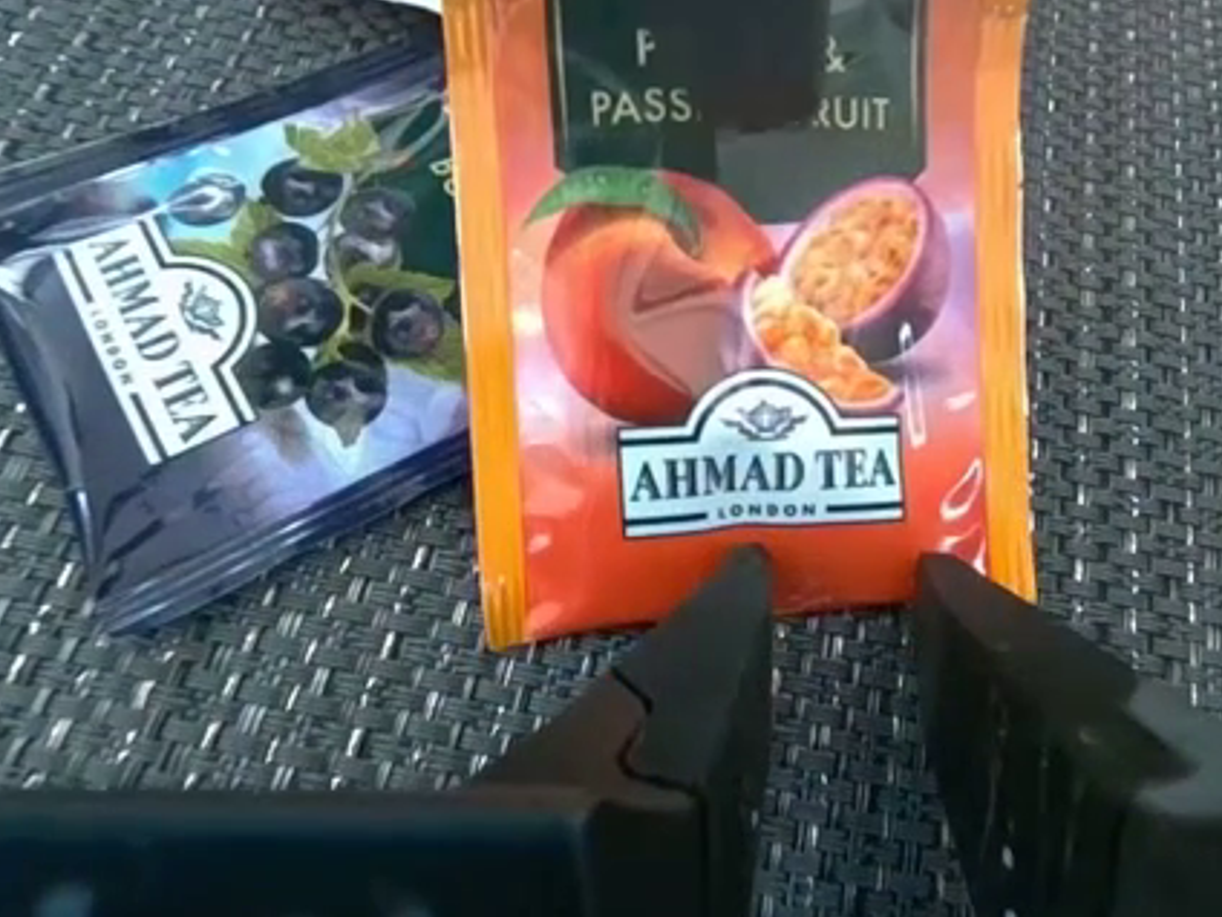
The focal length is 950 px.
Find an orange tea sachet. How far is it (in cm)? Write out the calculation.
Pixel: (742, 125)
Endpoints: (464, 291), (1020, 288)
Apparent size = √((1020 - 464)² + (291 - 288)²) = 556 px
True size ≈ 6.1 cm
Distance from the camera = focal length · true size / apparent size = 950 · 6.1 / 556 = 10.4 cm
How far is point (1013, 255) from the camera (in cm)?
10.6
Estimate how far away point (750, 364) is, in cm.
10.2
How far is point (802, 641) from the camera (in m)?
0.101
